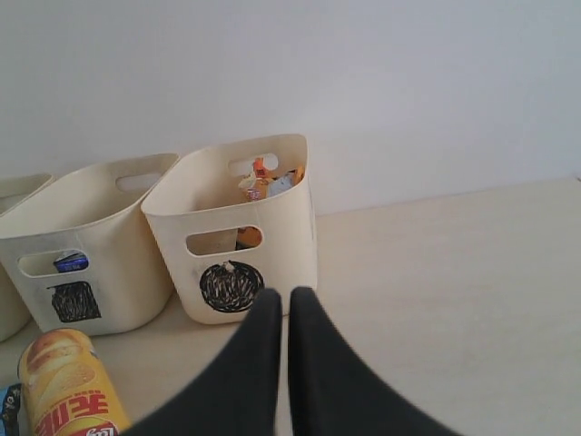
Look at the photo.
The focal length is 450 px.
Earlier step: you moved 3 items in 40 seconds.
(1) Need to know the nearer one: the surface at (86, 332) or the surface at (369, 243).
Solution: surface at (86, 332)
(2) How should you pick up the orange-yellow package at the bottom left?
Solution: Grip it gently without crushing it.
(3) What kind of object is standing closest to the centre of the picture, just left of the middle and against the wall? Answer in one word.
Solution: Bin
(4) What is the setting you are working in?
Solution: You are at a plain, light-coloured tabletop next to a pale wall.
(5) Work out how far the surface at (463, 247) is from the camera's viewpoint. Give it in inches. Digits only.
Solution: 21.9
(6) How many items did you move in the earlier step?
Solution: 3 items
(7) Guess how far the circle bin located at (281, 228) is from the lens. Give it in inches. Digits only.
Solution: 17.5
